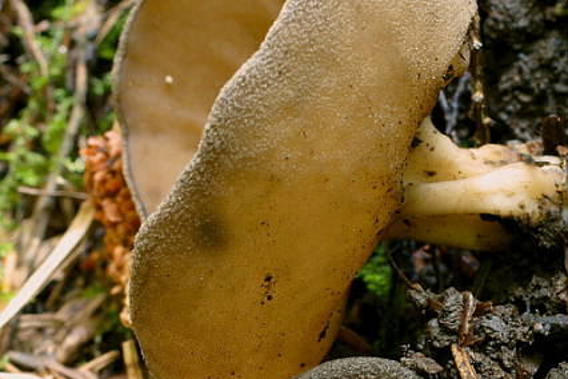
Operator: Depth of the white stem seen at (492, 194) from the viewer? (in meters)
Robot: That's 0.107 m.
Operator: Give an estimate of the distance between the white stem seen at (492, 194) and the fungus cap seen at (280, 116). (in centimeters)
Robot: Around 2.4 cm, point to point.
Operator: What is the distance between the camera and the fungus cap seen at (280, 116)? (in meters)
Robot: Looks like 0.089 m.
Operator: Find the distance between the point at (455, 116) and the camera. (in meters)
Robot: Somewhere near 0.118 m.
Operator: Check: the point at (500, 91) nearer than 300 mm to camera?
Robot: Yep
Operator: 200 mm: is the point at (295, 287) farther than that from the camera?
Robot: Nope
